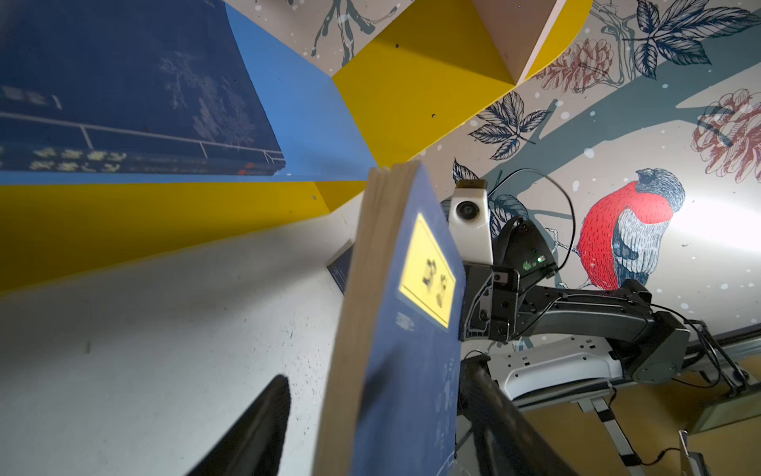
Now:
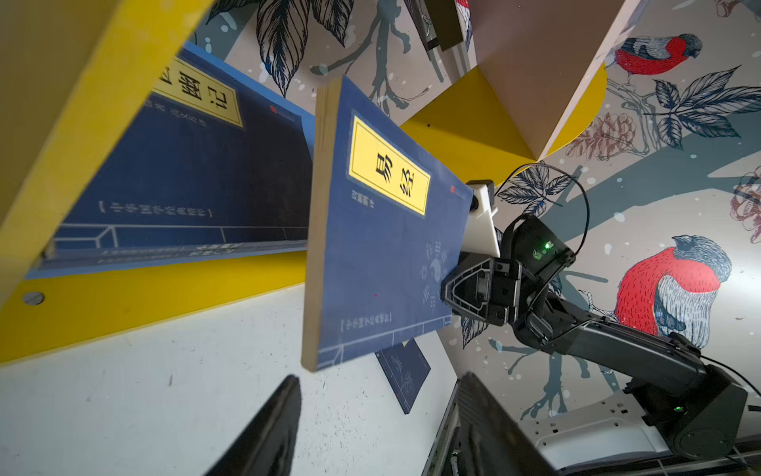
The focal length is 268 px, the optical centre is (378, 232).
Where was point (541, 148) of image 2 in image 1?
[519, 72]
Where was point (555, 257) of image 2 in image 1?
moved
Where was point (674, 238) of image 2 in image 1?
[638, 172]
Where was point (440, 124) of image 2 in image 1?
[410, 45]
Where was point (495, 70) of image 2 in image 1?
out of view
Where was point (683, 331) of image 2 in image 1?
[635, 260]
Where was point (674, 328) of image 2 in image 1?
[628, 257]
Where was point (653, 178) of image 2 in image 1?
[624, 110]
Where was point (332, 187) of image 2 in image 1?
moved
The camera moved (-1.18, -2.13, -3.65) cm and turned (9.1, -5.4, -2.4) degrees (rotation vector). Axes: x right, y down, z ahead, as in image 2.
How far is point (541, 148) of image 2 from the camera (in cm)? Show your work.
Match in image 1: (519, 72)
Lens distortion: small, but non-square pixels can throw off triangulation
Estimated depth ≈ 39.6 cm
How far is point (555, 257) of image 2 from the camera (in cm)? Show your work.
Match in image 1: it moved, so can't triangulate
Estimated depth ≈ 32.6 cm
